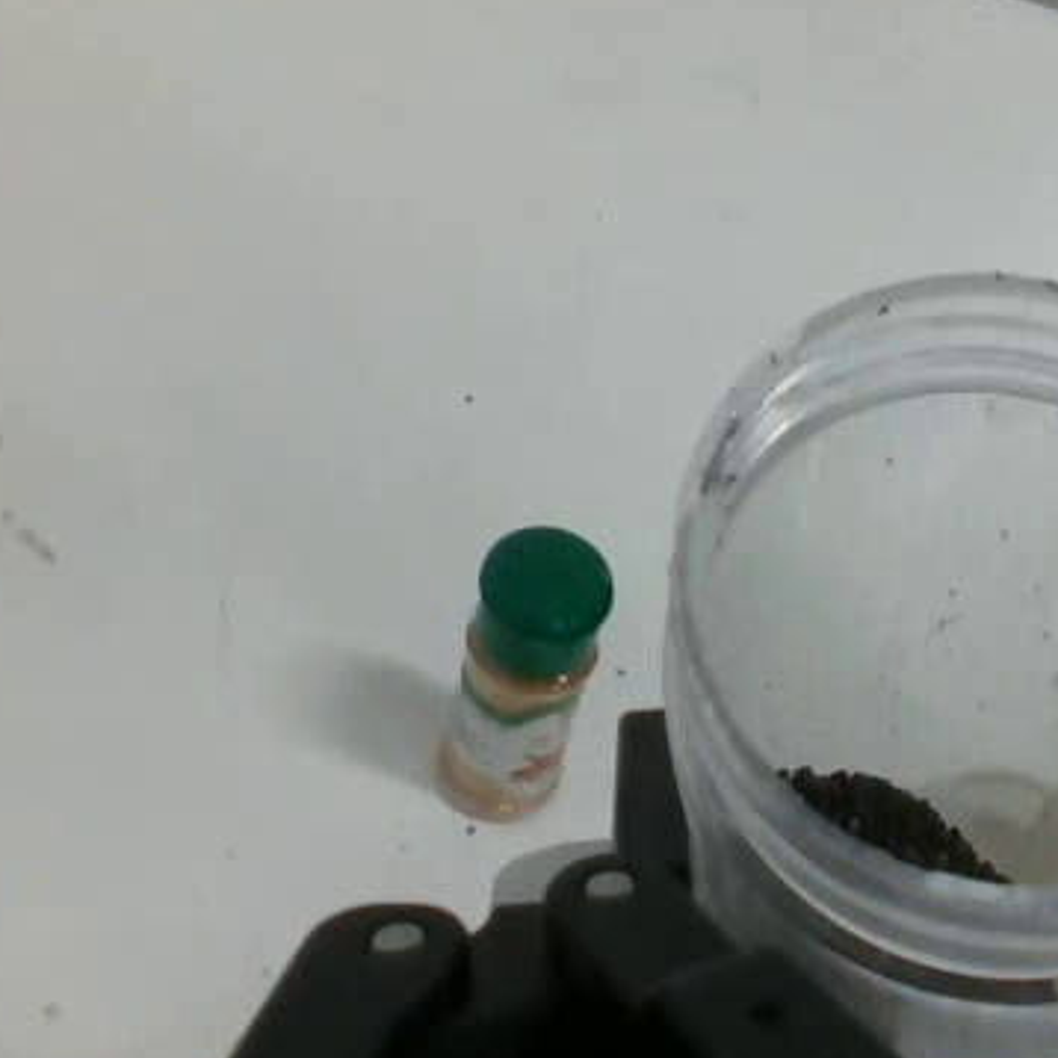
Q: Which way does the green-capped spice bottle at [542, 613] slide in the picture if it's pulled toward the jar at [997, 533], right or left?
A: Right.
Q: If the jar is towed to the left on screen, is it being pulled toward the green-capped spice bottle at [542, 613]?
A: Yes.
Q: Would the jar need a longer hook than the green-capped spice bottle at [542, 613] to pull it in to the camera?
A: No.
